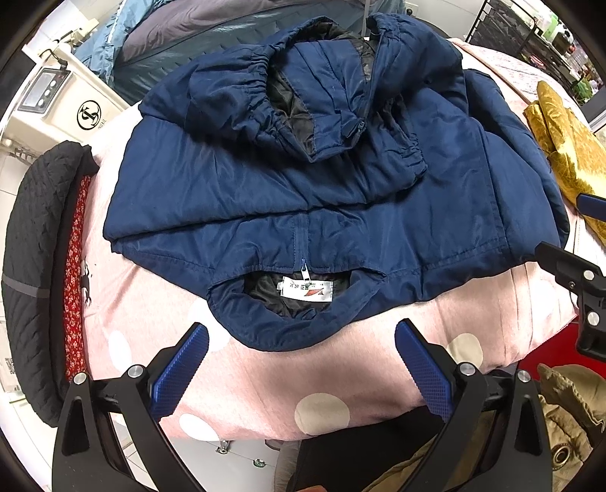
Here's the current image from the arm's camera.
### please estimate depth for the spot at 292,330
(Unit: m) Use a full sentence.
The scene depth at the spot at 292,330 is 0.220 m.

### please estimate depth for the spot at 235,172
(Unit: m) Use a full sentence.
The scene depth at the spot at 235,172 is 0.261 m.

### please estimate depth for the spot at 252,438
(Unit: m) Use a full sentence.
The scene depth at the spot at 252,438 is 0.249 m.

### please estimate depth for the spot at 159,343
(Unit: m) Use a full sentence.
The scene depth at the spot at 159,343 is 0.279 m.

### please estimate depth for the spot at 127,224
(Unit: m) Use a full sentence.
The scene depth at the spot at 127,224 is 0.246 m.

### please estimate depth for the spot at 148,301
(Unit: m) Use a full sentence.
The scene depth at the spot at 148,301 is 0.289 m.

